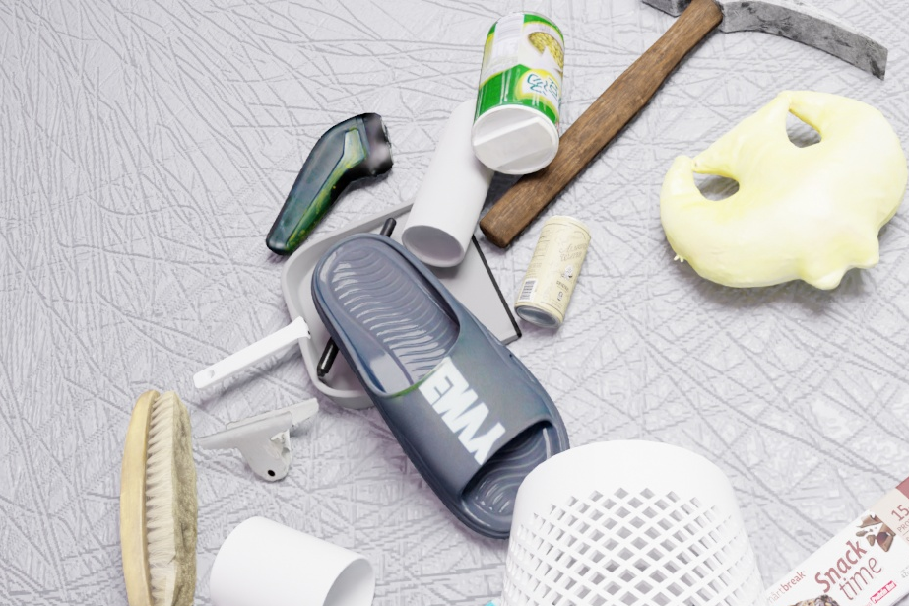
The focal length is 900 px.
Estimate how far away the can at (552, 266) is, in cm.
68.9
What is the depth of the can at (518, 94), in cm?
71.2
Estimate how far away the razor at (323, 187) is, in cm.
79.5
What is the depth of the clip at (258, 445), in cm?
71.2
